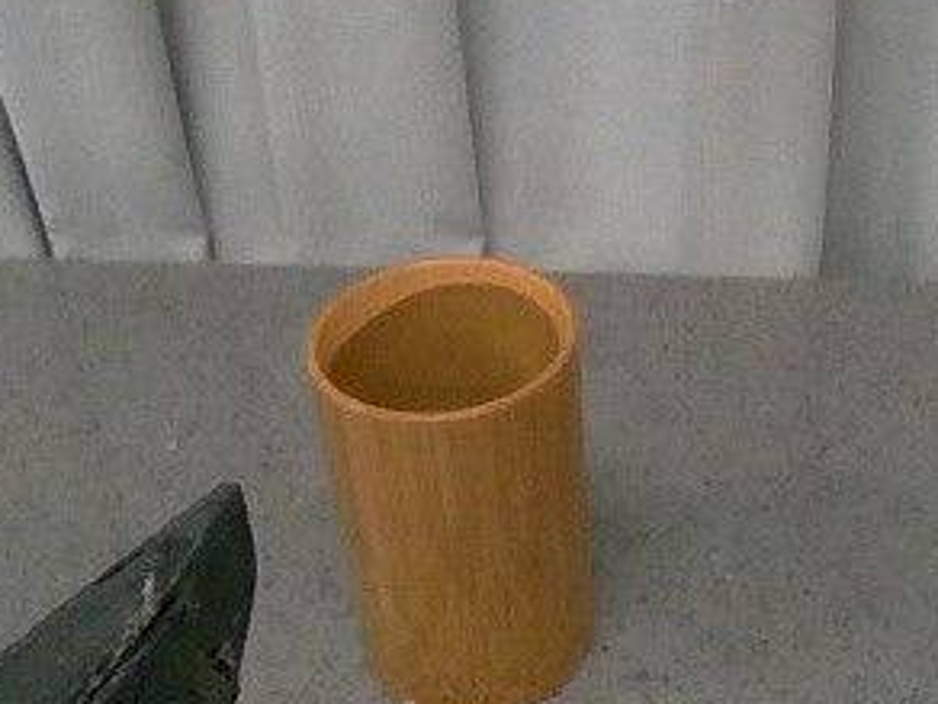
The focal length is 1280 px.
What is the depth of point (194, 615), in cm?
8.7
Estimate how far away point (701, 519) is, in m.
0.500
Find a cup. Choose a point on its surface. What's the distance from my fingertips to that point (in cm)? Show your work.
Where the fingertips would meet: at (746, 518), depth ≈ 10.0 cm
Cup: at (441, 361), depth ≈ 42.9 cm
Forward = object depth − fingertip depth = 42.9 − 10.0 = 32.9 cm
Right of the fingertips ≈ -7.6 cm
Down from the fingertips ≈ 2.1 cm
Distance = √(forward² + right² + down²) = √(32.9² + (-7.6)² + 2.1²) = 33.8 cm
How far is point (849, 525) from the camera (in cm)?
49.6
